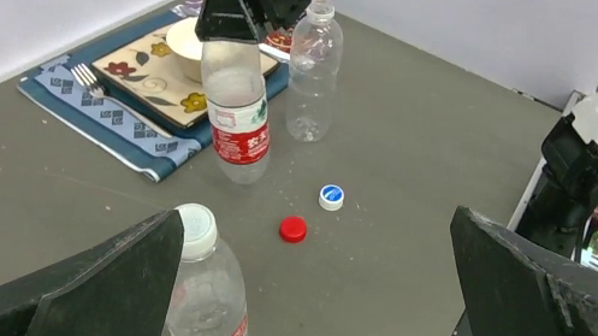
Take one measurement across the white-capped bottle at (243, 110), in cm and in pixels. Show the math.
Physical size ~ 6.2 cm
Opposite edges: (208, 115), (266, 107)
Size in pixels = sqrt((266 - 208)**2 + (115 - 107)**2) = 59 px
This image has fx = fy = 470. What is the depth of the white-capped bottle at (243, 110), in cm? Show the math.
Depth = focal length * physical size / size in pixels = 470 * 6.2 / 59 = 49.4 cm
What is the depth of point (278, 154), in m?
0.65
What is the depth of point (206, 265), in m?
0.31
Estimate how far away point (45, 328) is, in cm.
7.8
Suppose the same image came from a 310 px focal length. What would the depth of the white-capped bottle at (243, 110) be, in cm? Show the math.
Depth = focal length * physical size / size in pixels = 310 * 6.2 / 59 = 32.6 cm
